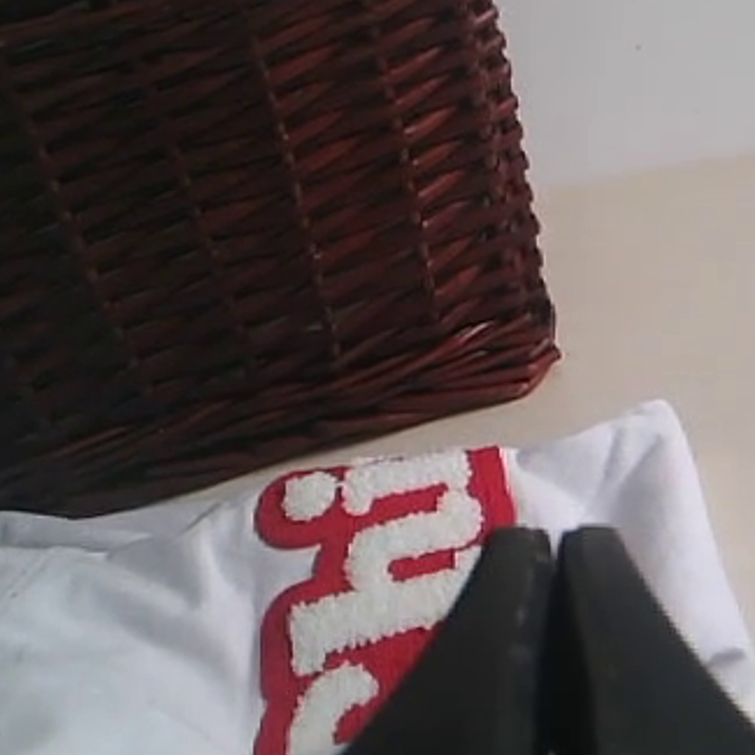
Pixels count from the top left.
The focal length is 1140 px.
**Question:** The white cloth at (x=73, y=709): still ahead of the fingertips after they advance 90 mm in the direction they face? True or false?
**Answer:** true

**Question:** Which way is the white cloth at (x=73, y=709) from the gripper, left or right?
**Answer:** left

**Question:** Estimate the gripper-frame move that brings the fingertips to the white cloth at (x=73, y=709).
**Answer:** left by 142 mm, down by 166 mm, forward by 183 mm

